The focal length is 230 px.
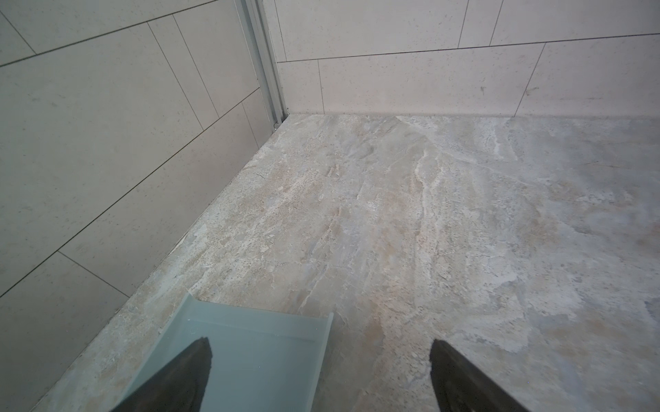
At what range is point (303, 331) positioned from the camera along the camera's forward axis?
0.571ft

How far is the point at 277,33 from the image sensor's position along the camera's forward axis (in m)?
0.387

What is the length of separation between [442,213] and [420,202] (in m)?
0.025

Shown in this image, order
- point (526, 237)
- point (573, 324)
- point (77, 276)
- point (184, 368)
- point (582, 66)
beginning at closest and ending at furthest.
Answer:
point (184, 368), point (573, 324), point (526, 237), point (77, 276), point (582, 66)

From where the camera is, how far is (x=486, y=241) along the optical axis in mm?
199

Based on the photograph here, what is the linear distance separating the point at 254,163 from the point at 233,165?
3.04 inches

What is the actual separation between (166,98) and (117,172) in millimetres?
103

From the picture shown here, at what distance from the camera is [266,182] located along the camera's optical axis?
1.002ft

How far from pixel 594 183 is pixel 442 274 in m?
0.185

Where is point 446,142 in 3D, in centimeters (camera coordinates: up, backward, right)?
(9.3, -30.0, 16.6)

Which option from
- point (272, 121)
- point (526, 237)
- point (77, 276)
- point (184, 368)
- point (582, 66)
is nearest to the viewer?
point (184, 368)

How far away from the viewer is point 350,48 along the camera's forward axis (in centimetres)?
36.5

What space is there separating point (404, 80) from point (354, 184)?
0.702 ft

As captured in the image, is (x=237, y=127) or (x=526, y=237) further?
(x=237, y=127)

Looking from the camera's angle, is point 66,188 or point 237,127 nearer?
point 66,188

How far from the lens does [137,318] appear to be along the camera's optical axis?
20.4cm

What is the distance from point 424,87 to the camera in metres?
0.364

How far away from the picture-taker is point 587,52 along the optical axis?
28.4cm

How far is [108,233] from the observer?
247 mm

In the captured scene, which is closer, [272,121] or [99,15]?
[99,15]

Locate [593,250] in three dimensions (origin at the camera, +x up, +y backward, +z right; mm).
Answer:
(-23, -180, 215)

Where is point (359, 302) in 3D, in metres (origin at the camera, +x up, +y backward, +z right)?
(-0.062, -0.182, 0.031)

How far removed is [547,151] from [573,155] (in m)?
0.022
